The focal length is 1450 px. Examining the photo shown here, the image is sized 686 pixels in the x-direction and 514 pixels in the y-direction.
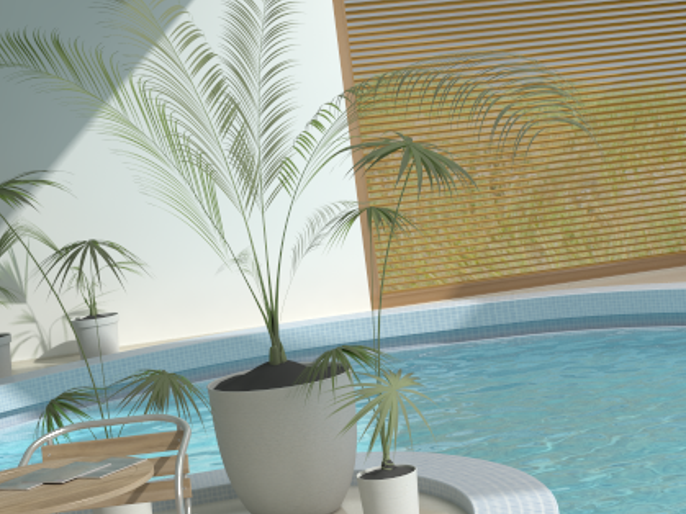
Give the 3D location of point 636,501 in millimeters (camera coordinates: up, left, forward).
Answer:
(-1212, -1446, 7041)

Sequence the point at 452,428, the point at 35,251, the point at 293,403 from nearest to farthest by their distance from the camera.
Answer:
the point at 293,403
the point at 452,428
the point at 35,251

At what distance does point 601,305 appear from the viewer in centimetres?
1243

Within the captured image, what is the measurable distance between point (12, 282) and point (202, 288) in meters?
1.63

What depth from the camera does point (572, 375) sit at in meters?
10.6

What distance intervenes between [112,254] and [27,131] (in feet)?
4.18

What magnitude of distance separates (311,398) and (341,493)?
513 millimetres

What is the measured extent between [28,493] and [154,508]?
2537mm

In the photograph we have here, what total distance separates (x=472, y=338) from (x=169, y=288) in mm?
2760

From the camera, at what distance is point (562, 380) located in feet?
34.2

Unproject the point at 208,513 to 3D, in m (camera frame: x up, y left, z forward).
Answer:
(-1.22, 0.63, 6.96)

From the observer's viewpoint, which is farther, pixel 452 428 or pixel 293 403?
pixel 452 428

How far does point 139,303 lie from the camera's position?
522 inches

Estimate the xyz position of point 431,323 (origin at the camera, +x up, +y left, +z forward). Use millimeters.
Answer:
(-583, -777, 12736)

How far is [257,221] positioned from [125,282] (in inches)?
50.8

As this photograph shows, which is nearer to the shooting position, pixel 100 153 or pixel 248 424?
pixel 248 424

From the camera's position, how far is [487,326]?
12.8m

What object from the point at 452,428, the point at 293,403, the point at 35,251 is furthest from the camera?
the point at 35,251

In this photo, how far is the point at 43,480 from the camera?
4.74 metres

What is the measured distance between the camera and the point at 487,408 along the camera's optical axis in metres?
9.79

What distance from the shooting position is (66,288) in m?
13.2

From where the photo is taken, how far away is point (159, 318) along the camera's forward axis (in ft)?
43.6
